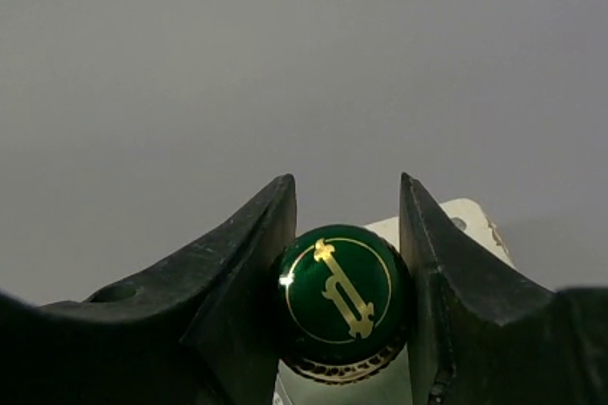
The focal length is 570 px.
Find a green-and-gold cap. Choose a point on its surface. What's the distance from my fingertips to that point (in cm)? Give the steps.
Where the fingertips would meet: pixel (346, 192), depth ≈ 14.9 cm
Green-and-gold cap: pixel (343, 279), depth ≈ 10.9 cm
Forward = object depth − fingertip depth = 10.9 − 14.9 = -4.0 cm
Right of the fingertips ≈ 0.1 cm
Down from the fingertips ≈ 1.2 cm
Straight-line distance = √(forward² + right² + down²) = √((-4.0)² + 0.1² + 1.2²) = 4.2 cm
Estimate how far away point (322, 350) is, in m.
0.106
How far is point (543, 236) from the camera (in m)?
0.538
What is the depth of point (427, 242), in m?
0.099
